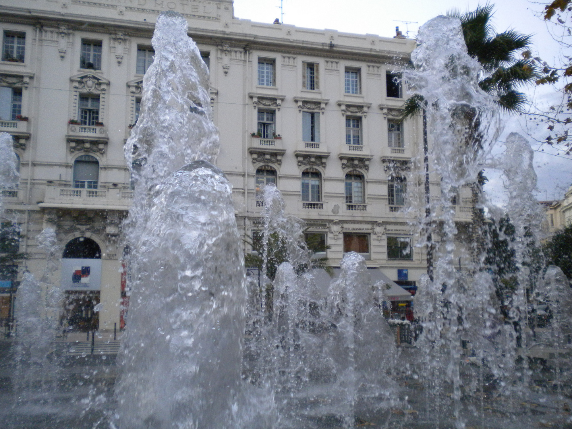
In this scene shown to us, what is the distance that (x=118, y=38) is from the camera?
69.7ft

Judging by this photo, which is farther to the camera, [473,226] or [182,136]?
[473,226]

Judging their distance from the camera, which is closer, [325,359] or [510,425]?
[510,425]

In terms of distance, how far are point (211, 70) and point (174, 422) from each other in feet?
68.9

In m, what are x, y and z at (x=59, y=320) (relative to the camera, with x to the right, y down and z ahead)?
(-9.30, 4.34, 19.02)

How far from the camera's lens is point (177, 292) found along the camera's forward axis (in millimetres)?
3404

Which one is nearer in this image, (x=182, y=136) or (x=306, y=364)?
(x=182, y=136)

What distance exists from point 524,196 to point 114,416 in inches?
456

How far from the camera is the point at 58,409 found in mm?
5949

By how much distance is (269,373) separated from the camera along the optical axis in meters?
8.77

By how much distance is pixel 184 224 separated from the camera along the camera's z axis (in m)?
3.58

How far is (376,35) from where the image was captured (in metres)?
23.9

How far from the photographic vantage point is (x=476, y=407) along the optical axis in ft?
19.4

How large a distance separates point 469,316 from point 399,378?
7.20 m

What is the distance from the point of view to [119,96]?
21.1 m

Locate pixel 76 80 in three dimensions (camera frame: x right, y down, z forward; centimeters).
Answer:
(-937, -601, 2077)

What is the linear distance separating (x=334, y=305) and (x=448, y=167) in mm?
8925

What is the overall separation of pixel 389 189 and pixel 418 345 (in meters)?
11.3

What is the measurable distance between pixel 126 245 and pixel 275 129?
874cm

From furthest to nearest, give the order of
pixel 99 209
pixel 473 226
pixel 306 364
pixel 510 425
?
pixel 99 209 > pixel 473 226 > pixel 306 364 > pixel 510 425

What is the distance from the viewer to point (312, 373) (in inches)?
339

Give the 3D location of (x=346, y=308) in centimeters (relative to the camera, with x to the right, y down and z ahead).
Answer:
(121, 188, 927)

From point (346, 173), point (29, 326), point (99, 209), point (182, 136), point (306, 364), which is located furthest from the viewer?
point (346, 173)
